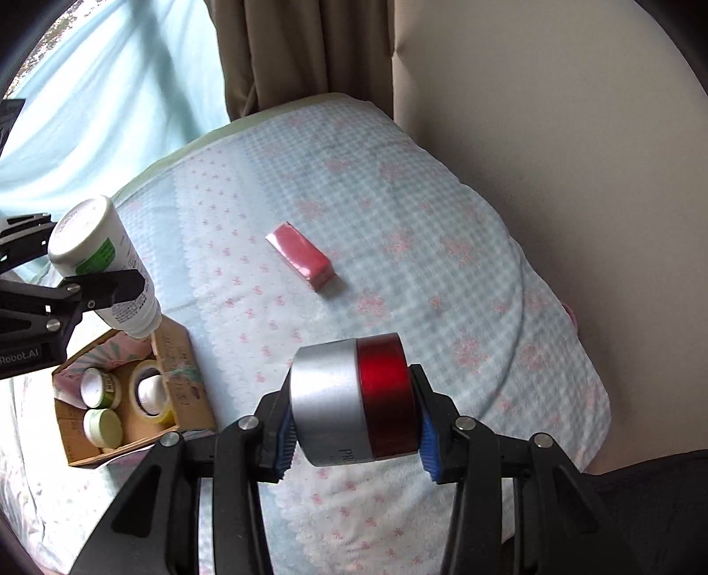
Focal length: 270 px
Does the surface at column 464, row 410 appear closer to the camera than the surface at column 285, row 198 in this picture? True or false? True.
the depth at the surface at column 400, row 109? 66.9 cm.
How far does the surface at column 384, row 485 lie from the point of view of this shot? 27.6 cm.
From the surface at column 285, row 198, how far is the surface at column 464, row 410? 43.0 cm.
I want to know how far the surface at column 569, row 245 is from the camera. 41.1 cm.
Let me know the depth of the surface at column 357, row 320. 36.1 cm.
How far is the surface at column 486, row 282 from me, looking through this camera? 36.7 cm.
